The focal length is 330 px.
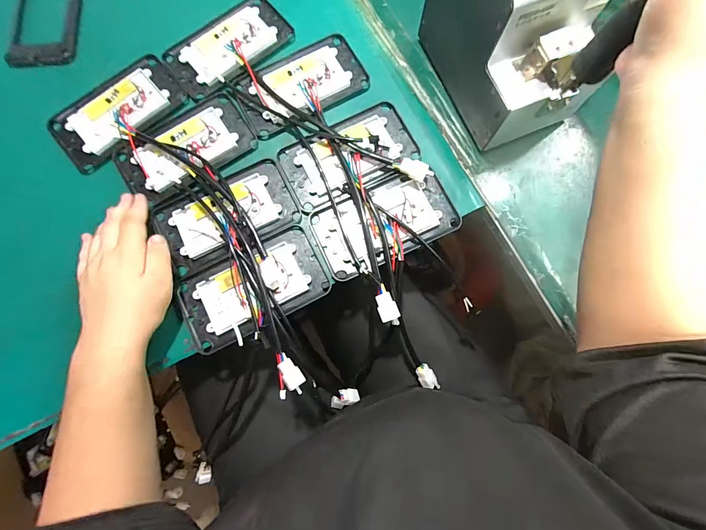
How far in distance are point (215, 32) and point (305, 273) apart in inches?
13.29

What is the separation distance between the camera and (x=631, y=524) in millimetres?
159

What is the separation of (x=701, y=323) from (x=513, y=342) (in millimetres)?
784

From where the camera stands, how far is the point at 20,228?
459 mm

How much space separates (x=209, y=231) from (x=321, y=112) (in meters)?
0.19

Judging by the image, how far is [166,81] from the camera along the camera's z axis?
420 millimetres

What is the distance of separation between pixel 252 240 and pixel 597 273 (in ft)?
1.08

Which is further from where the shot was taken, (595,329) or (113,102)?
(113,102)

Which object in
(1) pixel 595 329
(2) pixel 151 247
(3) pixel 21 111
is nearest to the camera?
(1) pixel 595 329

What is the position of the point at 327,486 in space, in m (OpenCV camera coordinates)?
(-0.019, 0.170, 0.255)

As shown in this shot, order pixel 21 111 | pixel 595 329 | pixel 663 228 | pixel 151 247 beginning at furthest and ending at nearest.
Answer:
pixel 21 111 > pixel 151 247 > pixel 595 329 > pixel 663 228

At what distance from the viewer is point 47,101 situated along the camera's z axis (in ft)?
1.72

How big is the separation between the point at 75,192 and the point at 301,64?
0.47 metres

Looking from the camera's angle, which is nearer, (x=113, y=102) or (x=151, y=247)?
(x=151, y=247)

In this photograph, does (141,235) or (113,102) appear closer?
(141,235)

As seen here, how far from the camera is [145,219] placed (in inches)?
13.83

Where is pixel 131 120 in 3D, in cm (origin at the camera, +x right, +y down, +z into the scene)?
(-26.3, -17.2, 40.0)

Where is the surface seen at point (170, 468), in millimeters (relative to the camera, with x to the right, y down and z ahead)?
(-466, 519, 853)

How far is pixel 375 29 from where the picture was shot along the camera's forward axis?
436 millimetres

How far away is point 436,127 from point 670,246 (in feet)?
0.85

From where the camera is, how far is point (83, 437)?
0.29 m

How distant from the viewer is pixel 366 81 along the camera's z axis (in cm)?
41.7

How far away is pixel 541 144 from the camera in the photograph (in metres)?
0.41
